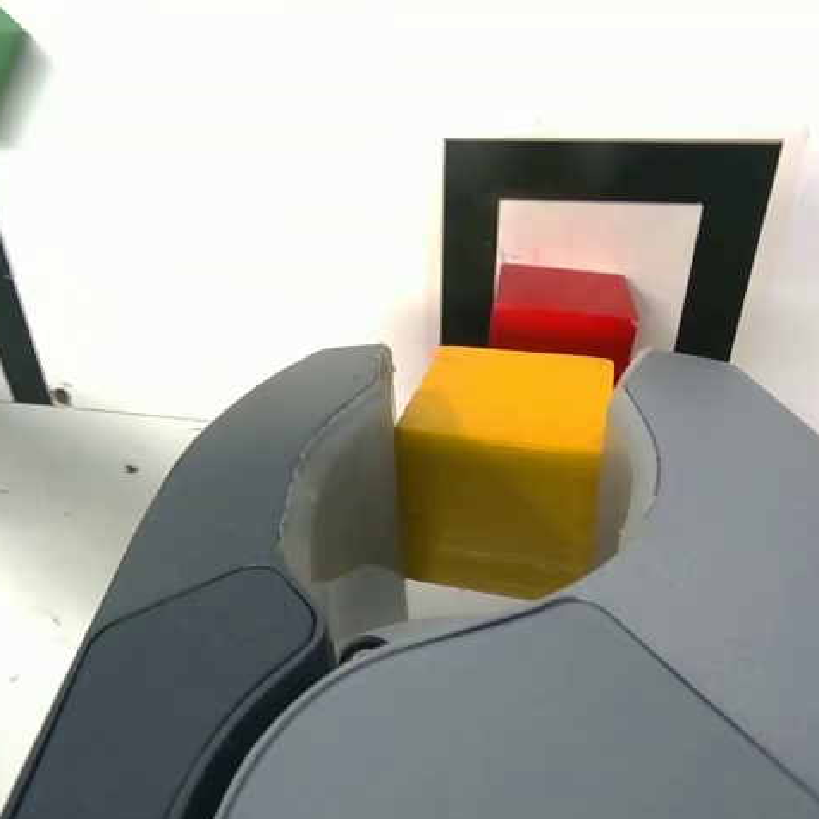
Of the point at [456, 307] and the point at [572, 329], the point at [572, 329] is higher.
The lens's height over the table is 22.3 centimeters.
